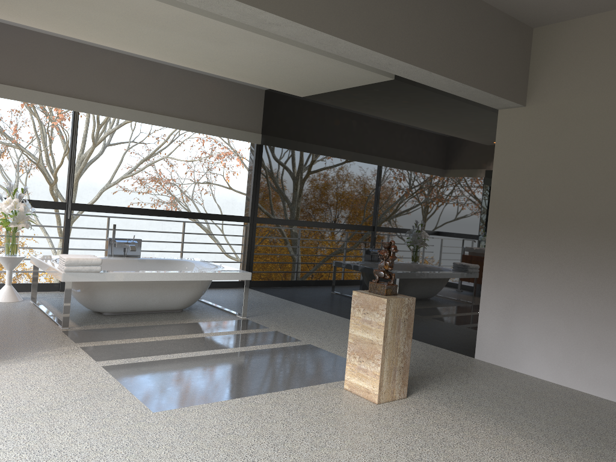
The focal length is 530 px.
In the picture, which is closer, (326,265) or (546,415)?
(546,415)

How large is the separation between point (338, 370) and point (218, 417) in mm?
1352

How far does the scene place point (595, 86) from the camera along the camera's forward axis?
4.24 metres

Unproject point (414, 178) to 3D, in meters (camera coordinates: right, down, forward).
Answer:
(1.13, -0.50, 5.65)

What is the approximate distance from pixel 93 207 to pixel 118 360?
126 inches

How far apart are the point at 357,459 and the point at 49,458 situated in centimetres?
144

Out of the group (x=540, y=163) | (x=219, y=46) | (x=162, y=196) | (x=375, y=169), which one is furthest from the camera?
(x=162, y=196)

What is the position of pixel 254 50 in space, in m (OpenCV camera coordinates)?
(-0.54, -1.75, 5.33)

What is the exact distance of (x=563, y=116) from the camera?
4429mm

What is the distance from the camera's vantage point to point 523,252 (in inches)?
183

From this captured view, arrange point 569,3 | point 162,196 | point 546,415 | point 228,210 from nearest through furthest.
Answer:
point 546,415 < point 569,3 < point 162,196 < point 228,210

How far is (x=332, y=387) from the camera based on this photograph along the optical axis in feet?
12.4

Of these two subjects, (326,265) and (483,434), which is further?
(326,265)

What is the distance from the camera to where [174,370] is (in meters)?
3.82

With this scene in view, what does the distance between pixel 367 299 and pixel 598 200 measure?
2079 mm

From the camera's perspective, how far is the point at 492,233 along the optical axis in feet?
16.0

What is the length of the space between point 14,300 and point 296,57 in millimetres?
3913

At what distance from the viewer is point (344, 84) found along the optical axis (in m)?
6.39

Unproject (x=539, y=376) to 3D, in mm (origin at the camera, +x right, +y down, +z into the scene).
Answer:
(1939, 1263, 4472)

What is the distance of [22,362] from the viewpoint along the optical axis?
3708 millimetres

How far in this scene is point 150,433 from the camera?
276 cm

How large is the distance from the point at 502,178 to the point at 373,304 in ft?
6.82

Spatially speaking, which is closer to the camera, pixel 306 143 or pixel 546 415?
pixel 546 415
